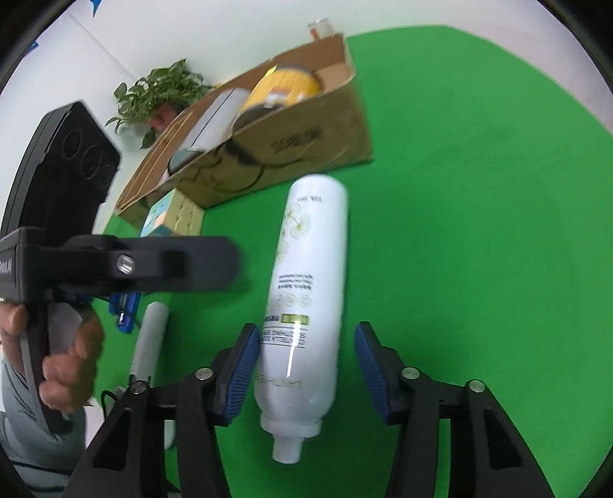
3D distance between the spot at pixel (171, 191) and the spot at pixel (324, 208) (millimetres): 216
the spot at pixel (171, 191) depth estimate (millimetres): 251
the cardboard box near (307, 153) z distance from camera (millimetres): 203
nearest pick (the spot at pixel (324, 208), the spot at pixel (399, 387)): spot at pixel (399, 387)
range to the spot at pixel (478, 358) (millimetres): 105
depth of the spot at pixel (307, 248) (millimetres): 139
distant one of the spot at pixel (215, 339), the spot at pixel (282, 383): spot at pixel (215, 339)
